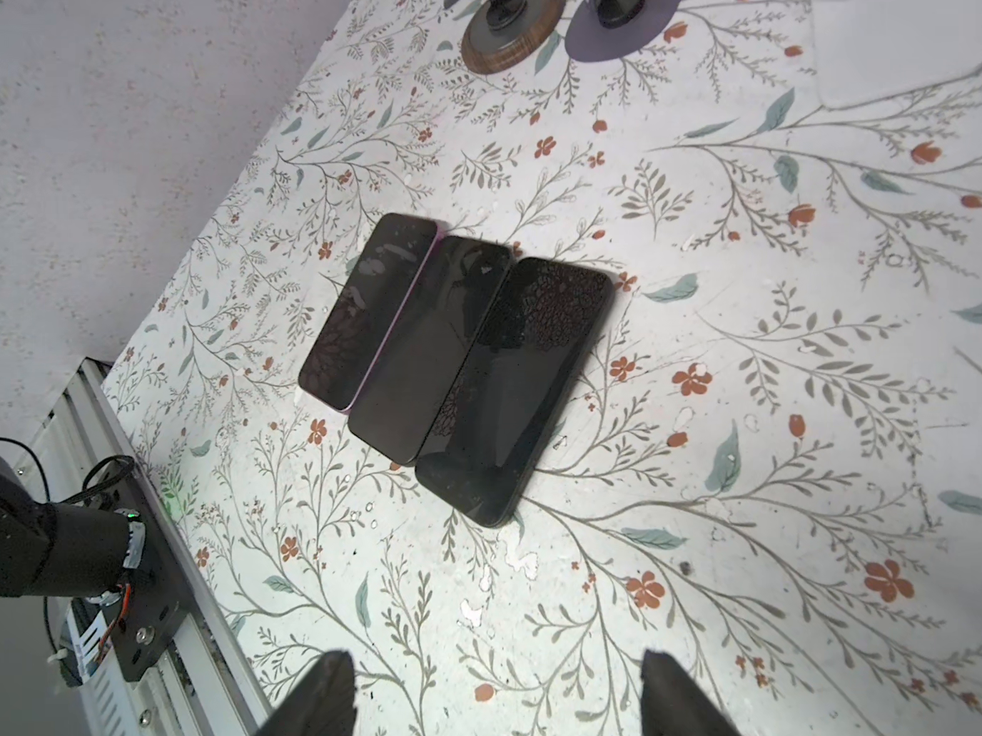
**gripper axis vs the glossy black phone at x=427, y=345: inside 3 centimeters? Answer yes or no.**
no

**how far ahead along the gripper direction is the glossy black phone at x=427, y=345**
In the gripper's forward direction, the gap from the tips to the glossy black phone at x=427, y=345 measures 0.237 meters.

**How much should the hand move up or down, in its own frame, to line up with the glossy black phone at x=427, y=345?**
The TCP, moving up or down in the gripper's frame to center on the glossy black phone at x=427, y=345, needs to go 0.021 meters down.

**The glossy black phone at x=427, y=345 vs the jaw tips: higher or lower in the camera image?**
The glossy black phone at x=427, y=345 is higher in the camera image.

